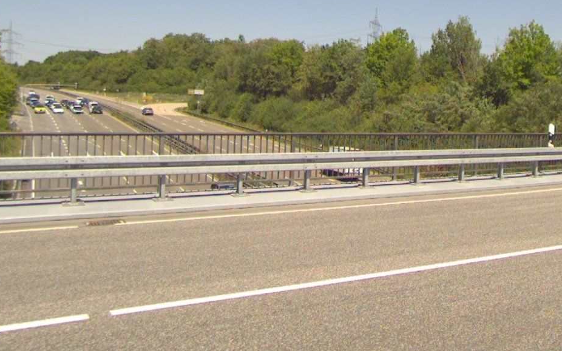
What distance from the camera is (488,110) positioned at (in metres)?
60.4

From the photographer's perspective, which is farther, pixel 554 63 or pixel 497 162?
pixel 554 63

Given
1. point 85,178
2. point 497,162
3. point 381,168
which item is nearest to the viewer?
point 85,178

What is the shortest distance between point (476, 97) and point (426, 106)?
9.98 metres

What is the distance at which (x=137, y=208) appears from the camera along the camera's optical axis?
29.3ft

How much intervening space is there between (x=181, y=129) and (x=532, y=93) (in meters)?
52.5

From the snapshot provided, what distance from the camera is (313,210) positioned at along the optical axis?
883cm

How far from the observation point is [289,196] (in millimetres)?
10237

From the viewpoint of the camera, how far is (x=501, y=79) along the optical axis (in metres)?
62.3

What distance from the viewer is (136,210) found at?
873cm

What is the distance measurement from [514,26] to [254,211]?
6560cm

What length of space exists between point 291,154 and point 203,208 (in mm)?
2342

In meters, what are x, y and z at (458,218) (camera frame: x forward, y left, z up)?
(8.31, -2.51, -0.58)

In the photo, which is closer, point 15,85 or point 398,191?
point 398,191

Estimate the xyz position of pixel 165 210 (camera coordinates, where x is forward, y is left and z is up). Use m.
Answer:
(8.76, 1.60, -0.46)

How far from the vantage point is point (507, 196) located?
34.6 ft

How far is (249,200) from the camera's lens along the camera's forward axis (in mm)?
9766

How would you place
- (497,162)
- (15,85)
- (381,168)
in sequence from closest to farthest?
(381,168), (497,162), (15,85)

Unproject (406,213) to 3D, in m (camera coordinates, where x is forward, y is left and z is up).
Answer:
(8.73, -1.86, -0.53)

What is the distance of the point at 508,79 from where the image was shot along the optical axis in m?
62.1

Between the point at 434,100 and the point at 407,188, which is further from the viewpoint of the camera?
the point at 434,100

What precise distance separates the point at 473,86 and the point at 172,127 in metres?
59.3

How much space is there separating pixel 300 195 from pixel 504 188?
4.26 meters
